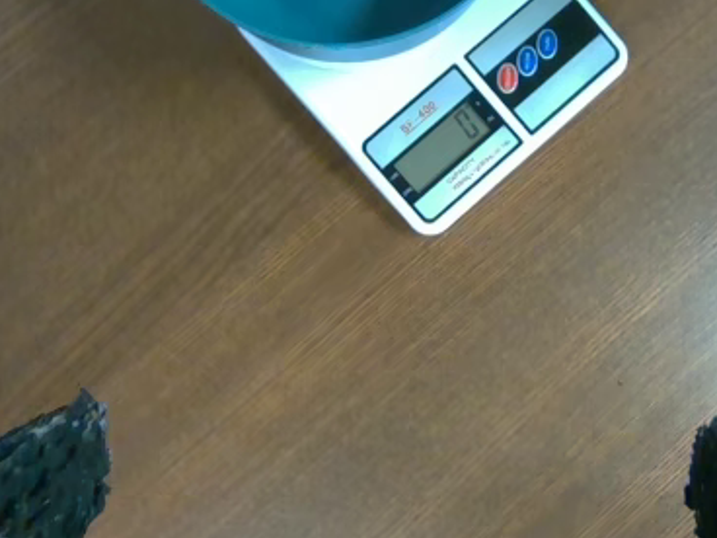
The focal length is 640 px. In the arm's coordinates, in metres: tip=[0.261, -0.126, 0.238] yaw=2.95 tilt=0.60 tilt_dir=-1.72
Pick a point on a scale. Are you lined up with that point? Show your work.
Scale: pixel (441, 112)
Spot straight below the gripper: (421, 350)
Gap right in the image ≈ 0.009 m
Gap up in the image ≈ 0.125 m
Image right, in the arm's axes = (cos(yaw), sin(yaw)) = (cos(2.95), sin(2.95)) = (-0.982, 0.190)
Image up, in the arm's axes = (-sin(yaw), cos(yaw)) = (-0.190, -0.982)
Move = gap right × image right + gap up × image up = 0.009 × (-0.982, 0.190) + 0.125 × (-0.190, -0.982) = (-0.033, -0.121) m
Target = tip + move = (0.261, -0.126) + (-0.033, -0.121) = (0.228, -0.247) m
Length of the move = √((-0.033)² + (-0.121)²) = 0.125 m
Lined up (within 0.02 m)? 0.125 ≥ 0.02, so no
